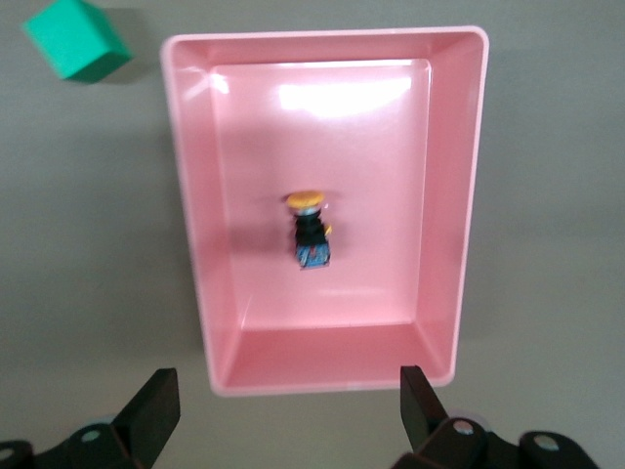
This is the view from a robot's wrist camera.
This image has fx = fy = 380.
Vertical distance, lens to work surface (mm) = 403
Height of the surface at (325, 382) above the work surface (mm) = 90
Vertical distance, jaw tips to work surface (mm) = 267
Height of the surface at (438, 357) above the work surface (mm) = 73
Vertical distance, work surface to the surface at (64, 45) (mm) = 47
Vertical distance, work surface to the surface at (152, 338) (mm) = 0
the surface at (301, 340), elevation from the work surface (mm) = 24
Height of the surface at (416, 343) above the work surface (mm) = 37
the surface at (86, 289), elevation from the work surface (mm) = 0
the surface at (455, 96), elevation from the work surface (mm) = 55
